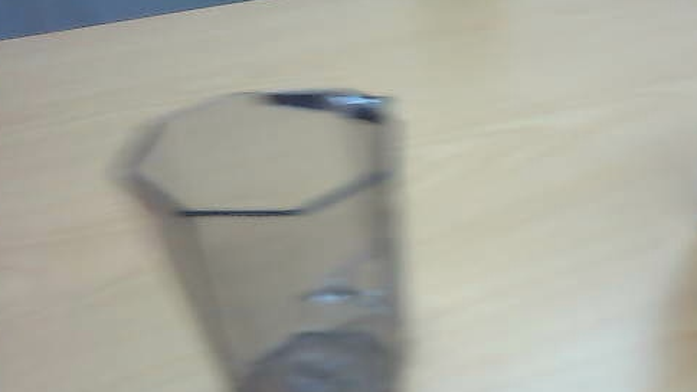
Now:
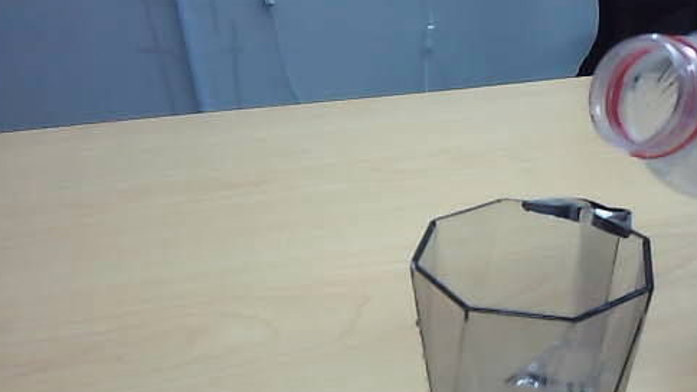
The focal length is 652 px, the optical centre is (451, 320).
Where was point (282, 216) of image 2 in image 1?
[58, 153]
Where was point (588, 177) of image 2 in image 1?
[400, 78]
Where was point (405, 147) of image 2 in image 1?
[205, 65]
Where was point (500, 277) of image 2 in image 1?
[266, 184]
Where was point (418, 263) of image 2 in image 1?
[137, 170]
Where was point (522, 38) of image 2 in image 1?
out of view
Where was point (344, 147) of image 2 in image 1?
[134, 70]
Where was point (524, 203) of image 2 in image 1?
[274, 97]
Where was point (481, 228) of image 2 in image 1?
[227, 127]
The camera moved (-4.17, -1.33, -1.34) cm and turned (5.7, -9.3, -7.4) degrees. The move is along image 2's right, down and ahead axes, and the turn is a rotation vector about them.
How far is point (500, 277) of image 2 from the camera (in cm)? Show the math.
Match in image 1: (266, 184)
Lens distortion: small
Without the rotation = (266, 184) rotated by (-5.7, 9.3, 7.4) degrees = (392, 239)
Shift in x = 392 − 500 = -108 px
Pixels from centre = 392 − 451 = -59 px
Depth = (focal length × move right − pixels from centre × move ahead) ÷ shift = (652 × (-4.17) − (-59) × (-1.34)) ÷ (-108) = (-2718.84 − 79.06) ÷ (-108) = -2797.9 ÷ (-108) = 25.9 cm
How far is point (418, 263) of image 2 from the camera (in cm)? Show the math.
Match in image 1: (137, 170)
Lens distortion: small
Without the rotation = (137, 170) rotated by (-5.7, 9.3, 7.4) degrees = (279, 214)
Shift in x = 279 − 418 = -139 px
Pixels from centre = 279 − 451 = -172 px
Depth = (focal length × move right − pixels from centre × move ahead) ÷ shift = (652 × (-4.17) − (-172) × (-1.34)) ÷ (-139) = (-2718.84 − 230.48) ÷ (-139) = -2949.32 ÷ (-139) = 21.2 cm
